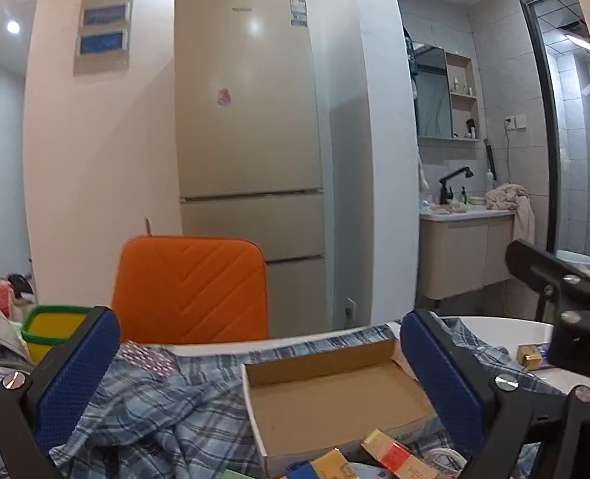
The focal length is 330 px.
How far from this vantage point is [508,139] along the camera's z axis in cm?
181.8

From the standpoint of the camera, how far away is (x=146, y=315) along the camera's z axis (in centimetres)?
65.0

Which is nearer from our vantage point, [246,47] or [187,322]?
[187,322]

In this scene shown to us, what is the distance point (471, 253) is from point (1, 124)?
398.5cm

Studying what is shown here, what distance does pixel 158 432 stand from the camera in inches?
11.81

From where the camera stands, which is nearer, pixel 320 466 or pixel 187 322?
pixel 320 466

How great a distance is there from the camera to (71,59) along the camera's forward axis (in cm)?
127.4

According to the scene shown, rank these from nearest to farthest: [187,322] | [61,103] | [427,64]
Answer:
[187,322] < [61,103] < [427,64]

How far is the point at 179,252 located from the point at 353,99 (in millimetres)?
1141

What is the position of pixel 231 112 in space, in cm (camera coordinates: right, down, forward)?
(-21.7, -44.3, 108.6)

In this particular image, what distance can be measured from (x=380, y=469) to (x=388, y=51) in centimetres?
150.8

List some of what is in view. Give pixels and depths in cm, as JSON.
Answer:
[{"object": "blue plaid shirt", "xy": [151, 436], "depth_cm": 29.2}, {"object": "empty shallow cardboard box", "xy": [335, 398], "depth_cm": 40.9}, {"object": "orange chair", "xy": [189, 290], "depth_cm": 64.2}, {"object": "fridge", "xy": [248, 122], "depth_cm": 110.8}]

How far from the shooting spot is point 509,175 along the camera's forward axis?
186.3cm

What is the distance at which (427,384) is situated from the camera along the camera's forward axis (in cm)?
9.1

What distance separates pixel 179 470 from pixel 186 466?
0.010m

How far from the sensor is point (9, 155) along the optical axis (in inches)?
91.43

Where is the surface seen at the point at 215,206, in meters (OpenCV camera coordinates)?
(-0.276, -0.114, 1.128)

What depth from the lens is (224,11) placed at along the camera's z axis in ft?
3.310
